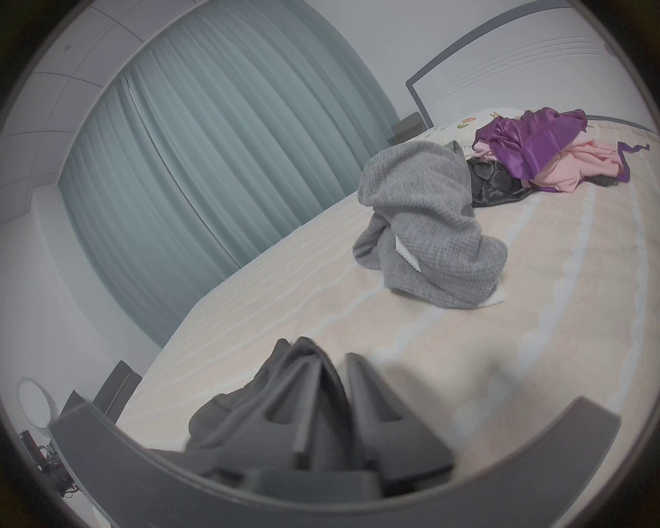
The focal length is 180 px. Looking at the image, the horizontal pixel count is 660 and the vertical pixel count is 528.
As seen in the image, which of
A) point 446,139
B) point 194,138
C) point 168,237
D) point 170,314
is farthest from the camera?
point 170,314

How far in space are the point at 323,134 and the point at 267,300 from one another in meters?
1.225

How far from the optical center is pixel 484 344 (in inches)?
3.49

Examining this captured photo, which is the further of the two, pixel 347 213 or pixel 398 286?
pixel 347 213

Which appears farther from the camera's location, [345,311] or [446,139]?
[446,139]

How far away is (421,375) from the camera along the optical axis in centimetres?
9.9

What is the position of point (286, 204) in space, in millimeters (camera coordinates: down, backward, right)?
(-429, -1220, -310)

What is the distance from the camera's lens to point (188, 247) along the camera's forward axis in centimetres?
120.0

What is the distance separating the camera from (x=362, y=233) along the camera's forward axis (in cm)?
26.5

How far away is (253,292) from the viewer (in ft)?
1.532

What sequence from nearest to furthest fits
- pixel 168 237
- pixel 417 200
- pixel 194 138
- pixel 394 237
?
pixel 417 200 < pixel 394 237 < pixel 194 138 < pixel 168 237

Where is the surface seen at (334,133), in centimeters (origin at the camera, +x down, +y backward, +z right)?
(-92.6, -109.0, 3.9)

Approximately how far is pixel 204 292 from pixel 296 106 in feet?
5.411

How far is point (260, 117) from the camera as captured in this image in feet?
3.164

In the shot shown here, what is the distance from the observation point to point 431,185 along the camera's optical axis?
0.142 meters

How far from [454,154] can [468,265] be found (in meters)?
0.206

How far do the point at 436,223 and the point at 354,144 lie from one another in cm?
134.1

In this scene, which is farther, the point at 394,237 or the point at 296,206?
the point at 296,206

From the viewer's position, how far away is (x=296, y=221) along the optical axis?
50.07 inches

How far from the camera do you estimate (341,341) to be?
0.164 metres

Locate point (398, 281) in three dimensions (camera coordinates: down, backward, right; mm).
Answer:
(15, -152, 62)

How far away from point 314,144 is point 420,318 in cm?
131.7

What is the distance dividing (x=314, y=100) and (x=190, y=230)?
4.361 ft
